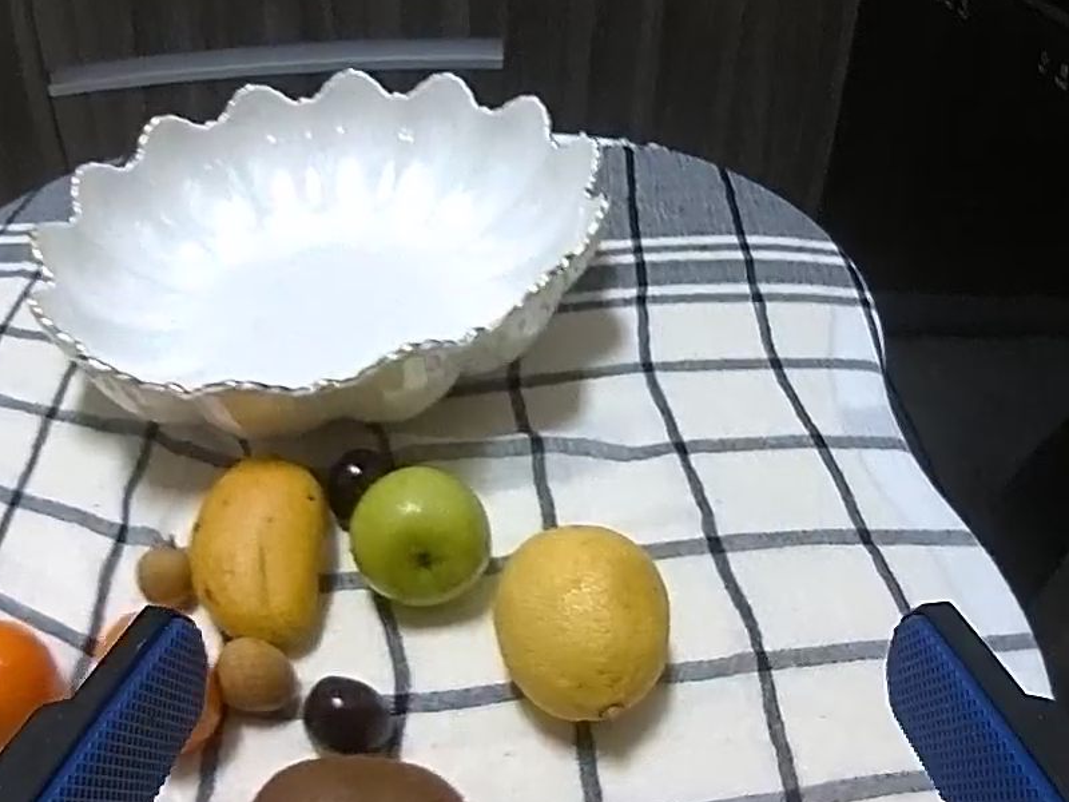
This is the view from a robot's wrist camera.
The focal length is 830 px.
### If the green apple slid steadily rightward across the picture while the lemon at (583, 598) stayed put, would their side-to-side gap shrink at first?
yes

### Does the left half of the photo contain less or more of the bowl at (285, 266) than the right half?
more

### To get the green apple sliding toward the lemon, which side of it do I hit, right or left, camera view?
left

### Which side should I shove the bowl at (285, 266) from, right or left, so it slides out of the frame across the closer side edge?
right

